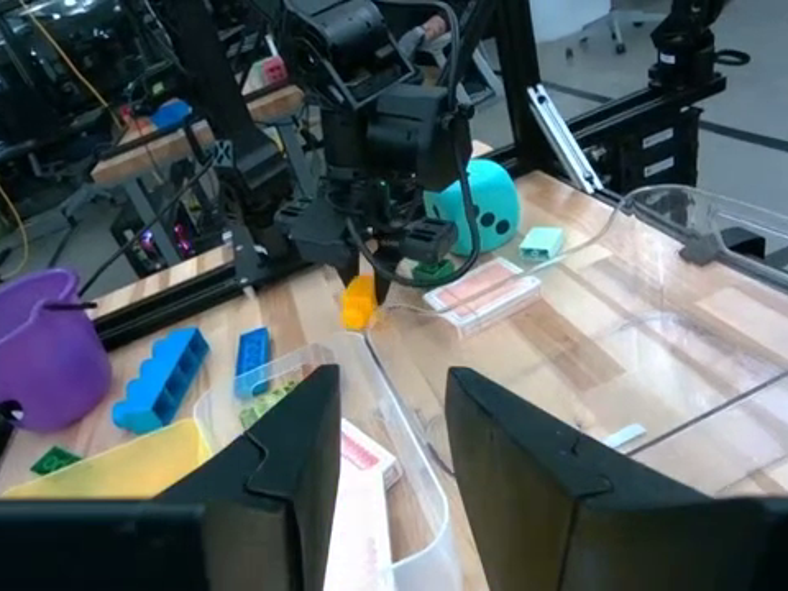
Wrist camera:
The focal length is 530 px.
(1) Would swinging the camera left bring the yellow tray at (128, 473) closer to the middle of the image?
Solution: yes
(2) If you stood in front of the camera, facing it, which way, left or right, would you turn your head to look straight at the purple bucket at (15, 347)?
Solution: right
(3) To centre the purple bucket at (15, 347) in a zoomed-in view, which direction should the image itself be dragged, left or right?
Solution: right
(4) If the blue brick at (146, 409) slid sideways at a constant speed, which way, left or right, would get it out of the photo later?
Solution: right
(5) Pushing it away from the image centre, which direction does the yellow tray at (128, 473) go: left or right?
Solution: left
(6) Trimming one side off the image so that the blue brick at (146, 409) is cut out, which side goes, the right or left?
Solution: left
